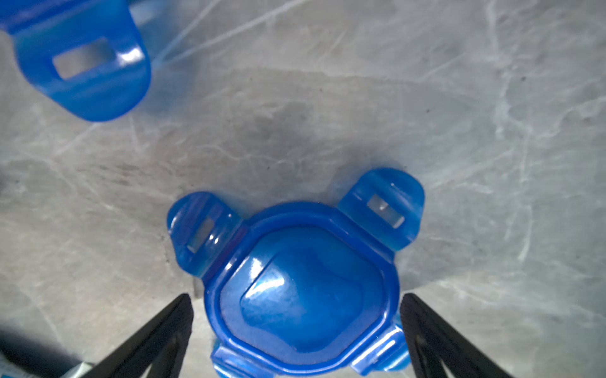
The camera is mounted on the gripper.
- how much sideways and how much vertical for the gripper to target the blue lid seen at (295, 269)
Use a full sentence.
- Lining the jaws up with the blue lid seen at (295, 269) requires a translation of 0.001 m to the left and 0.017 m up.
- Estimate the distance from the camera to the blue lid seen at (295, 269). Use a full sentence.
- The camera is separated from the blue lid seen at (295, 269) by 0.091 m.
